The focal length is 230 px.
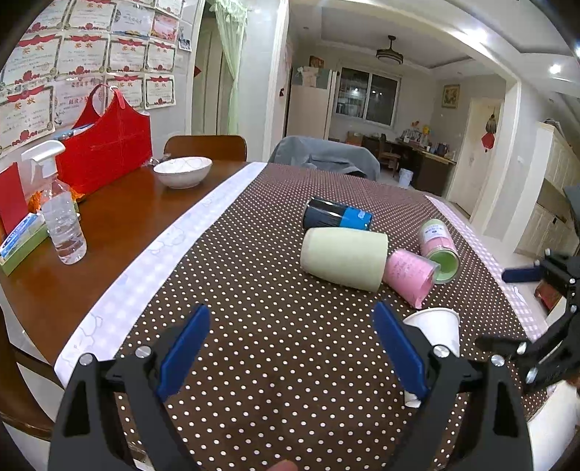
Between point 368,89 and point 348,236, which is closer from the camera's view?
point 348,236

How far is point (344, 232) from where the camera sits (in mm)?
278

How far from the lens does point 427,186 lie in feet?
11.315

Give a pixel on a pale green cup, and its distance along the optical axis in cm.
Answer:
(342, 256), 26.2 cm

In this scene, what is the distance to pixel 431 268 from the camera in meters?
0.248

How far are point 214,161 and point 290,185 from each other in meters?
0.368

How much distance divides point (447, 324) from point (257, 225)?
1.117 ft

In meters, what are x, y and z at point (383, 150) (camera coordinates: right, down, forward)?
(1.892, -1.745, 4.094)

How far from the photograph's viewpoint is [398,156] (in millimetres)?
3948

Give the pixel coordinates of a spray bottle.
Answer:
(61,214)

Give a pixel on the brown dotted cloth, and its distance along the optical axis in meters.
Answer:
(274, 321), 0.236 meters

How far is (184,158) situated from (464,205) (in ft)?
13.863

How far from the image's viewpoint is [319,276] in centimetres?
28.5

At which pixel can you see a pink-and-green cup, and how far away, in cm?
[439, 245], 30.5 cm

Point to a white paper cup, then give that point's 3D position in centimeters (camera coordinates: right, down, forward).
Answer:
[438, 328], at (13.8, 8.5, 16.4)

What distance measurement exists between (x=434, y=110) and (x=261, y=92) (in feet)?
13.295

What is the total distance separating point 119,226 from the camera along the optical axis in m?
0.364

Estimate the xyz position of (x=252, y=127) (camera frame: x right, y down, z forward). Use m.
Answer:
(-0.401, -1.141, 2.181)

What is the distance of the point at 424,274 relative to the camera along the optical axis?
245 mm

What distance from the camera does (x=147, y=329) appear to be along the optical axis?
0.197 meters

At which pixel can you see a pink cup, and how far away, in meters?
(408, 274), 0.259 meters

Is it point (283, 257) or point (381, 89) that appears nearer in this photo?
point (283, 257)

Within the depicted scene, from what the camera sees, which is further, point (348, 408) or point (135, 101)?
point (135, 101)
